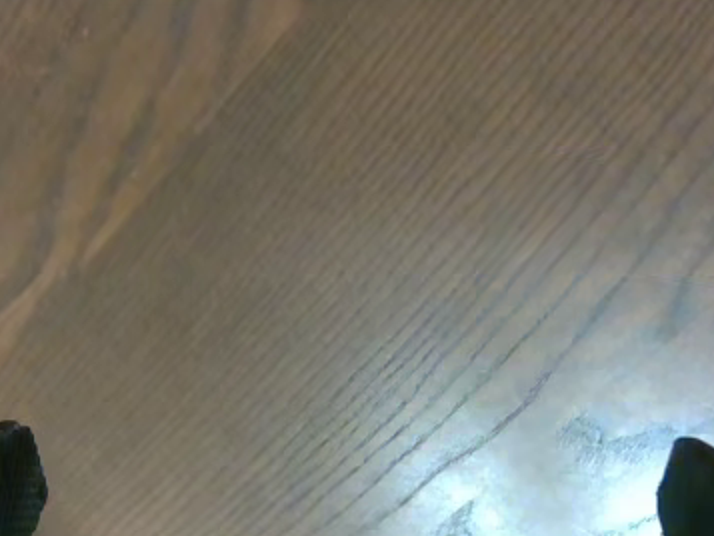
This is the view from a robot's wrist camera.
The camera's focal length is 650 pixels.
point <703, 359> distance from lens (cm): 24.0
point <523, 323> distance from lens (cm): 25.0
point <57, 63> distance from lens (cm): 26.1
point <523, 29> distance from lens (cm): 22.8
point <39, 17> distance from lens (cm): 25.9
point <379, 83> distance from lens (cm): 24.1
